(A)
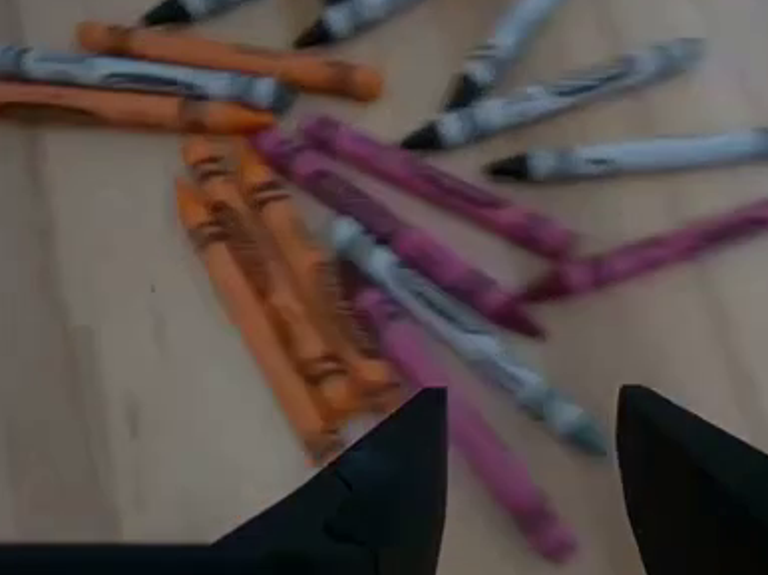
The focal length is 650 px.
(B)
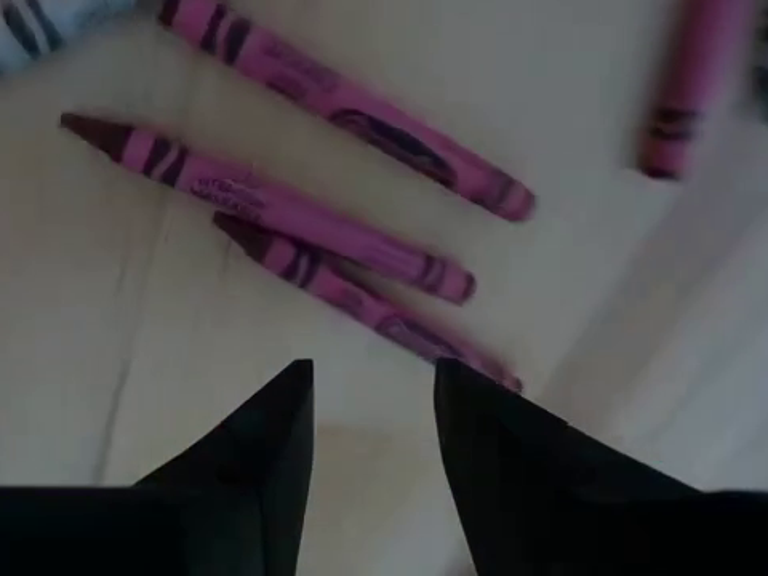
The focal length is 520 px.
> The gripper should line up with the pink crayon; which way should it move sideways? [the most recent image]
left
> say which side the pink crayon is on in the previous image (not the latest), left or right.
right
